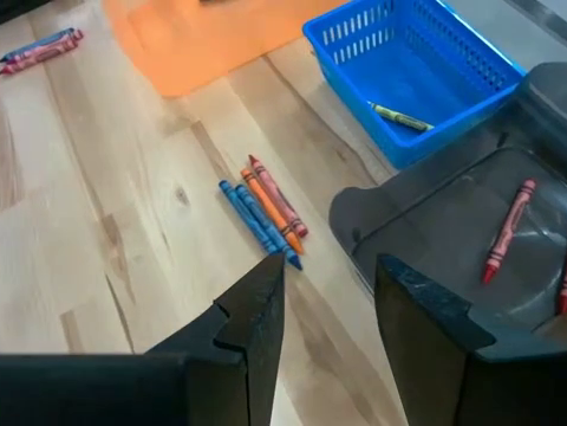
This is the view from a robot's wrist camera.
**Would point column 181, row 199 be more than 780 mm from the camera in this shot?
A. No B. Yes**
A

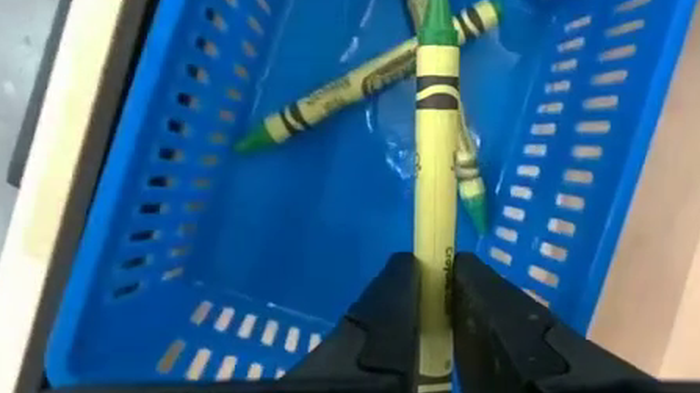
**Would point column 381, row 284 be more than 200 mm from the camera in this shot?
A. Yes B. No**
B

